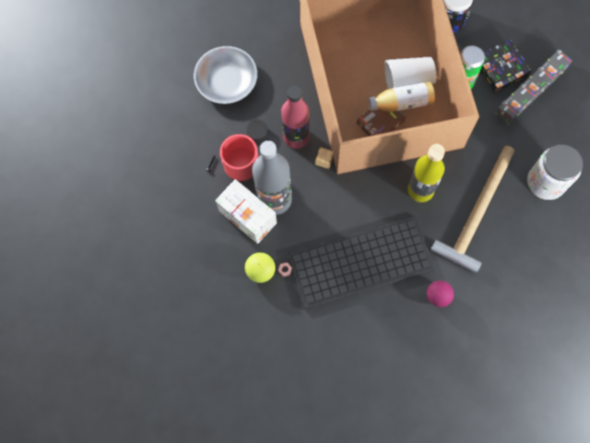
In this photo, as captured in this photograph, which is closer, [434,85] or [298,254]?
[298,254]

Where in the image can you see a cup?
[409,72]

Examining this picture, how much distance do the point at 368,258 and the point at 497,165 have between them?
36.7cm

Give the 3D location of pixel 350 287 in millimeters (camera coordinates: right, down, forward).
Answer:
(122, 144, 1674)

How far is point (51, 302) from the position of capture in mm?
1694

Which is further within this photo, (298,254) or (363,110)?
(363,110)

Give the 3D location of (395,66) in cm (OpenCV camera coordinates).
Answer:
(23.0, -35.2, 174.9)

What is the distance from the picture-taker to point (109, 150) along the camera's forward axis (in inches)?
70.76

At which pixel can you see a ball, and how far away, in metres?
(440,293), 1.626 metres

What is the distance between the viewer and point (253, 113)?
5.964 feet

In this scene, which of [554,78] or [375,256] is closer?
[375,256]

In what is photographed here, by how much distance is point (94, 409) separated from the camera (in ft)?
5.332

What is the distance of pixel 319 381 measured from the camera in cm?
163.3

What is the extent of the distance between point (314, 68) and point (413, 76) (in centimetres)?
22.7

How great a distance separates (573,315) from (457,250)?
28.4cm

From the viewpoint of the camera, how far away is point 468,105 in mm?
1655

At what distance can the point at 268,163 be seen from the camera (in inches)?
59.18

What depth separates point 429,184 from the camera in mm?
1631

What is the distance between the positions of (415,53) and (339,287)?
60.7 cm
